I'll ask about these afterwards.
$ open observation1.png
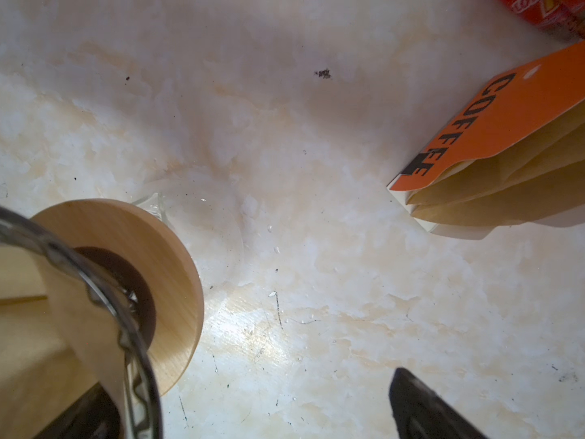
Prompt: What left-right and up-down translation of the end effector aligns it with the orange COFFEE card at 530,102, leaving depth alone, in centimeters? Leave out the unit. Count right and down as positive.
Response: [15.7, -7.9]

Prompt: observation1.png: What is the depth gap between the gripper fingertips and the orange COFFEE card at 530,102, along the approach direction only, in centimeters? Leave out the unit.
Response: 10.3

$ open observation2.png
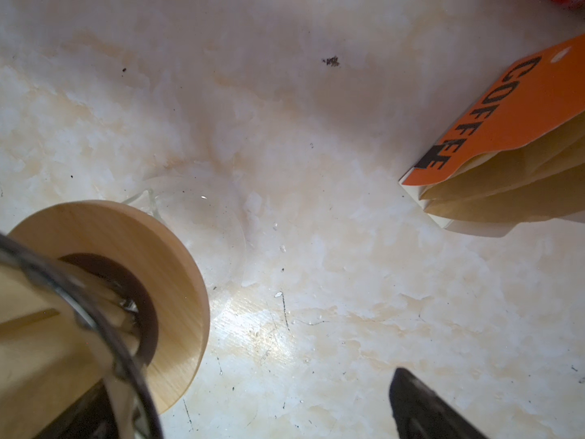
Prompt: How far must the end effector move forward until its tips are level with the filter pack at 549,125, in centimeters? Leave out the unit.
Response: 7.2

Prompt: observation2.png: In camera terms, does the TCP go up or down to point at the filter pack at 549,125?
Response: up

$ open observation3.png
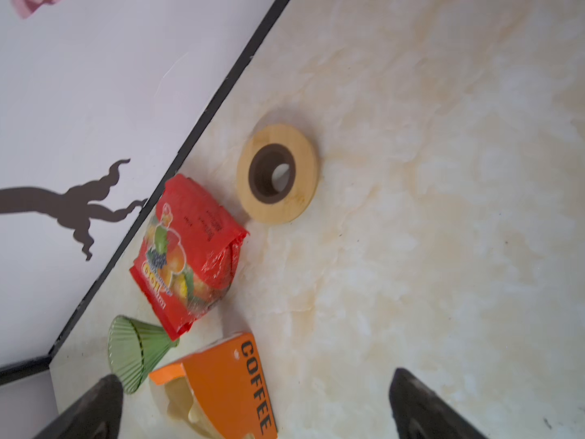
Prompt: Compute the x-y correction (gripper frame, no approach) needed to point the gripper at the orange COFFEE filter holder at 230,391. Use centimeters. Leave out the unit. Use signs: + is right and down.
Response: [-2.2, 16.8]

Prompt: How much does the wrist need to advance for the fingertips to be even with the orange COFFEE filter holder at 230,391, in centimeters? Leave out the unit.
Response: 11.2

